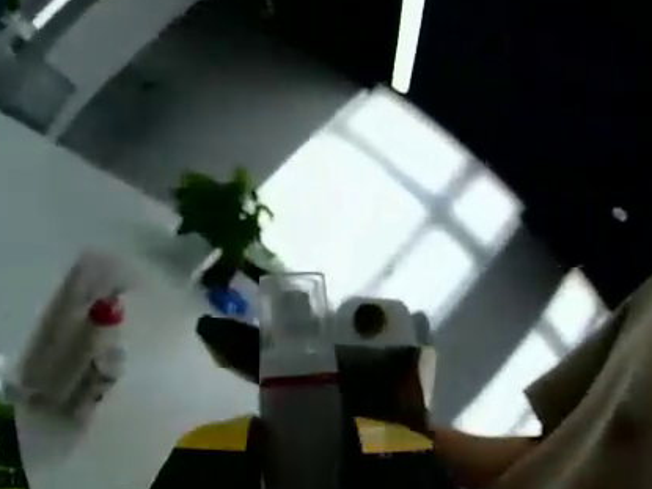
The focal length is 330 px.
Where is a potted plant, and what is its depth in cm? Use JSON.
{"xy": [222, 211], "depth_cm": 104.6}
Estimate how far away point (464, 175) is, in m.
2.35
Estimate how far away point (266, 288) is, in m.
0.13
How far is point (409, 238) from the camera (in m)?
2.36
